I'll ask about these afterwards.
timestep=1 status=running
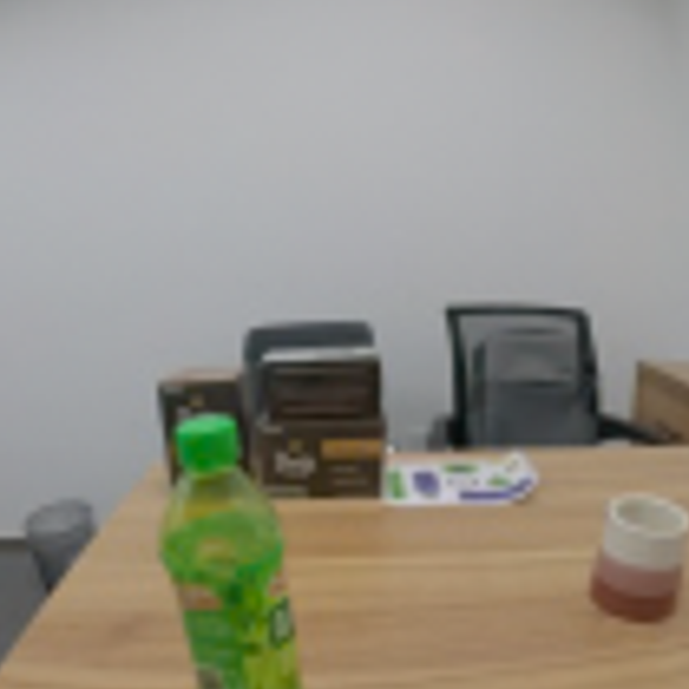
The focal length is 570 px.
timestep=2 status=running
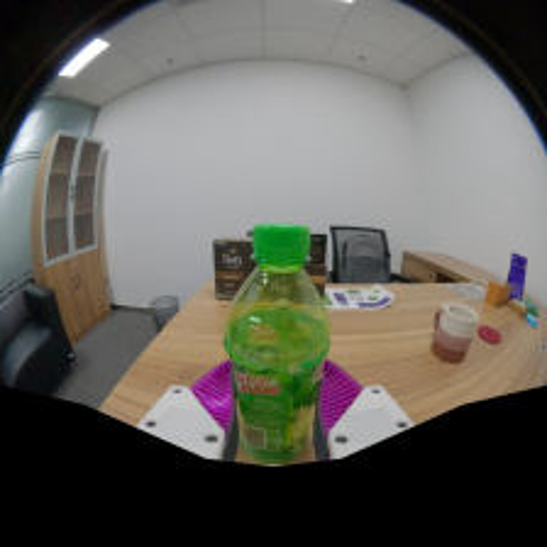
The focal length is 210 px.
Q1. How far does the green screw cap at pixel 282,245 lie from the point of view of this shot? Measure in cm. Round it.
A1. 9

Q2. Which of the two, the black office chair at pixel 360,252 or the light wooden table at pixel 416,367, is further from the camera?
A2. black office chair

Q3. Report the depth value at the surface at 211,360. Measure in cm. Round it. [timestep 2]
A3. 29

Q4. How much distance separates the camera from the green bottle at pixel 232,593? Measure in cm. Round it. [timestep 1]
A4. 25

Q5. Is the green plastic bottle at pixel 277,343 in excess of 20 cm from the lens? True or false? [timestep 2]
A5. false

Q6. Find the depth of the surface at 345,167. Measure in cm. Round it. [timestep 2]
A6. 156

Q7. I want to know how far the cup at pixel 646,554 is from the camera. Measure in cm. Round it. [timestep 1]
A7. 37

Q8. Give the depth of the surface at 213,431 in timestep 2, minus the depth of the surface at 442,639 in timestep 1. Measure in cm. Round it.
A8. -33

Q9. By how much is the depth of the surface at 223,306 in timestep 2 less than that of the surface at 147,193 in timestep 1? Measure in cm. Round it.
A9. 136

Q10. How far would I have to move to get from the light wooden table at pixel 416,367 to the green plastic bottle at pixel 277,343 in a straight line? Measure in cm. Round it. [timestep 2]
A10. 30

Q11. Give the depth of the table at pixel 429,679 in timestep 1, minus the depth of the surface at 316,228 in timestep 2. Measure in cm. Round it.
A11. -136

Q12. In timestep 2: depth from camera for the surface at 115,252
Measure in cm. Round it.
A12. 179

